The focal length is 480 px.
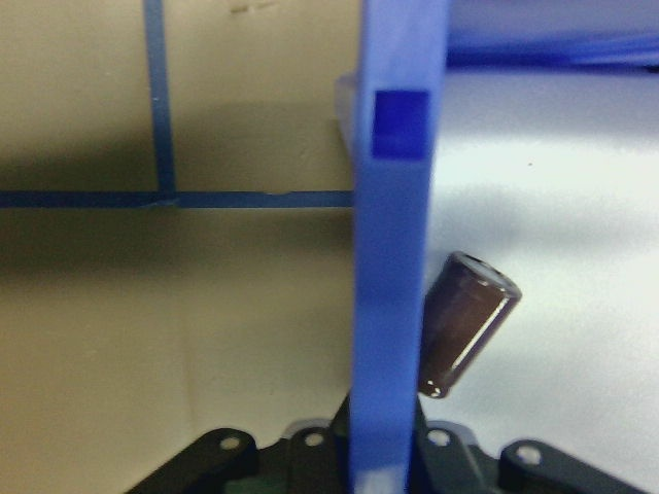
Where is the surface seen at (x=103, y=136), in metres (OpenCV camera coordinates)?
(-0.126, -0.061, 0.261)

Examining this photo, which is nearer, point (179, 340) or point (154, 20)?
point (154, 20)

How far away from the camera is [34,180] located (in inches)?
10.43

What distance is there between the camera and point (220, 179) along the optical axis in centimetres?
27.4

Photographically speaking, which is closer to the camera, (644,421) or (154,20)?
(154,20)

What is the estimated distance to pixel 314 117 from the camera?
10.58 inches

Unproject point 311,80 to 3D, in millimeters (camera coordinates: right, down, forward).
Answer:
(-12, -92, 263)

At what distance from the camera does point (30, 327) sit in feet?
0.95

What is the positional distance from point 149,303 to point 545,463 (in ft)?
0.81

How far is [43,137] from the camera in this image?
25.9cm

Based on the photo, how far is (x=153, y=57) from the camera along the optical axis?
252 mm

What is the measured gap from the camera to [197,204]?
27.7 centimetres

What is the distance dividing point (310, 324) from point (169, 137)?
0.462 ft

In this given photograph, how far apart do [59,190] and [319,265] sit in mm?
154

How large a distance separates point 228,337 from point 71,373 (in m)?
0.10

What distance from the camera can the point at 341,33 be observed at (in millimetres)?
257

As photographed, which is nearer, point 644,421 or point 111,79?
point 111,79

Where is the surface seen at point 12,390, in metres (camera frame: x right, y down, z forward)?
(-0.204, 0.091, 0.301)

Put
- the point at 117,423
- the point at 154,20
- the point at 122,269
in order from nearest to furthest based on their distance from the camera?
the point at 154,20 < the point at 122,269 < the point at 117,423

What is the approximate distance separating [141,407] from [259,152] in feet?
0.61

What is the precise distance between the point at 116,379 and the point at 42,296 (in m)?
0.07

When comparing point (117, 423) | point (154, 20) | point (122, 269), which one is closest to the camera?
point (154, 20)

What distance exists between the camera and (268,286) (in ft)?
0.97
